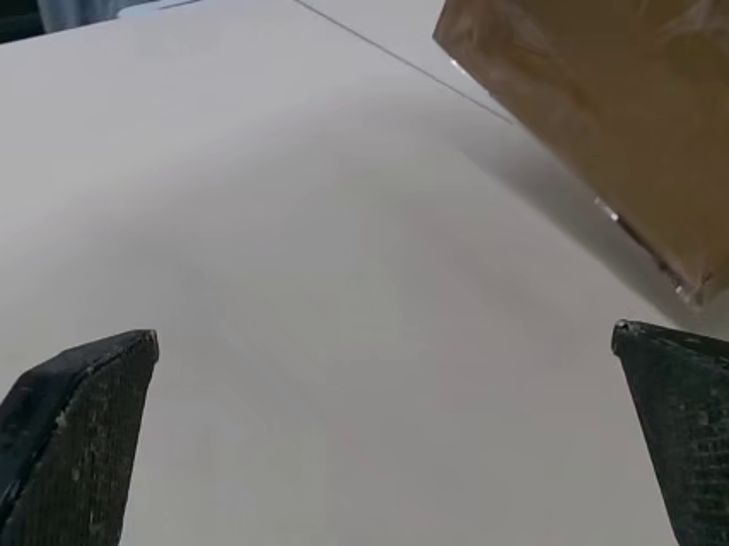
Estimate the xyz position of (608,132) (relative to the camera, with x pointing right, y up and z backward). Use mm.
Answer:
(100, 58, -287)

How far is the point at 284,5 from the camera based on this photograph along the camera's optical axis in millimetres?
666

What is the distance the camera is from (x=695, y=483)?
83 millimetres

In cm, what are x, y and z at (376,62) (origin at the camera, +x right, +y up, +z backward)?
(0.9, 16.6, -53.9)

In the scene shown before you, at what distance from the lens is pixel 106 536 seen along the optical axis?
0.259ft

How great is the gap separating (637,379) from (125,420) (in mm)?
72

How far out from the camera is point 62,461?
2.65 inches

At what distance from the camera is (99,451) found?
77mm

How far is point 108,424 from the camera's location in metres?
0.08

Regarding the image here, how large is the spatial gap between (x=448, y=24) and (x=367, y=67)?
187mm

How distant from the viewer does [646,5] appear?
258 mm

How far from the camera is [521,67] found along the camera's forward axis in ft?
1.04

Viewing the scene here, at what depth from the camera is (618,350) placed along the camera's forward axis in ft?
0.35

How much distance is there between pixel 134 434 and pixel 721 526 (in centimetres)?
7.4

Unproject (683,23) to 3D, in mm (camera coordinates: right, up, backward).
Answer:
(113, 89, -249)
